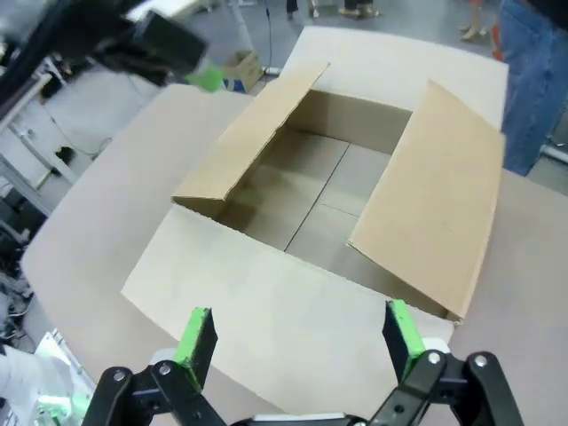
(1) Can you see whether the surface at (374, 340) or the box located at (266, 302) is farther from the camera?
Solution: box located at (266, 302)
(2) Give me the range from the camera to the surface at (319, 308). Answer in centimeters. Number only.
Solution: 28
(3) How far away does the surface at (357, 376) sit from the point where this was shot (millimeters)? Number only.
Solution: 231
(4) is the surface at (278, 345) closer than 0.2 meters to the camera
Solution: no
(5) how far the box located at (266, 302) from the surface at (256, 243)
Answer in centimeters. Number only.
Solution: 7
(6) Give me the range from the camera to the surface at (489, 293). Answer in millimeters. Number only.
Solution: 307
